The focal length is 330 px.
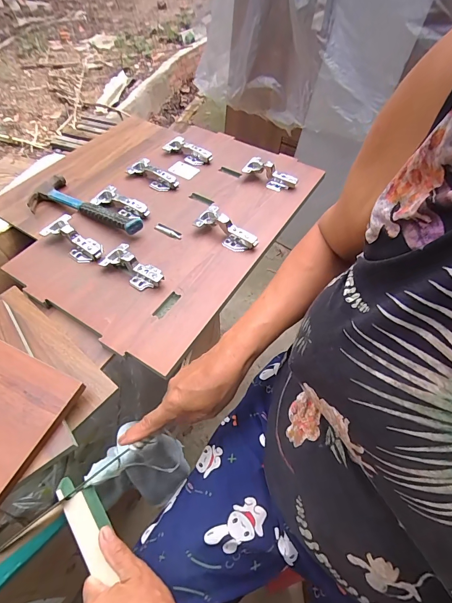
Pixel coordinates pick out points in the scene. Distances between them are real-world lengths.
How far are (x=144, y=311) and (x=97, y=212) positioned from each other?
22.7 centimetres

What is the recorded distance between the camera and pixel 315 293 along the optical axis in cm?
38.4

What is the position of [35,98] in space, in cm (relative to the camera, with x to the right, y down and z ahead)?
(-110.4, -117.9, 190.7)

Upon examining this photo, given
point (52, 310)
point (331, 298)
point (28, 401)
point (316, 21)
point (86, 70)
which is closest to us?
point (331, 298)

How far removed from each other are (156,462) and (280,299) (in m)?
0.26

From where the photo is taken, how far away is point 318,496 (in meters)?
0.29

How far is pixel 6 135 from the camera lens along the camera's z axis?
66.32 inches

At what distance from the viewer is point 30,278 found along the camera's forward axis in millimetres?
537

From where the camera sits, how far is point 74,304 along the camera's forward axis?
51.4cm

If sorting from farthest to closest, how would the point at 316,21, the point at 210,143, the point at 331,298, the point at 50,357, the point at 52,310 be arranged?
1. the point at 316,21
2. the point at 210,143
3. the point at 52,310
4. the point at 50,357
5. the point at 331,298

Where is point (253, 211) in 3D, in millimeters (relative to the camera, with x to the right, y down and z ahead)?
(53, -175, 638)

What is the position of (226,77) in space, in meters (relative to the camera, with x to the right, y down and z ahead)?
(0.002, -0.848, 1.248)

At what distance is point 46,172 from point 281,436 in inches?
27.10

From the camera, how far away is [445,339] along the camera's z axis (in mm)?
193

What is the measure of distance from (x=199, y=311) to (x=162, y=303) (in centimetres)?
6.0

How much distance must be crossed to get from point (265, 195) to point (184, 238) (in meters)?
0.20

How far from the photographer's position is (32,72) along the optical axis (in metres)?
2.00

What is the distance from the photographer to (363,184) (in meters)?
0.26

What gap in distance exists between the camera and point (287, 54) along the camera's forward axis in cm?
112.2

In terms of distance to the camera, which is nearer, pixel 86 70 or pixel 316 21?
pixel 316 21

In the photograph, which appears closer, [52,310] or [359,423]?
[359,423]

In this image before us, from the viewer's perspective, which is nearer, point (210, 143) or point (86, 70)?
point (210, 143)

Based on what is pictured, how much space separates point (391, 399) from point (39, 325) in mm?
487
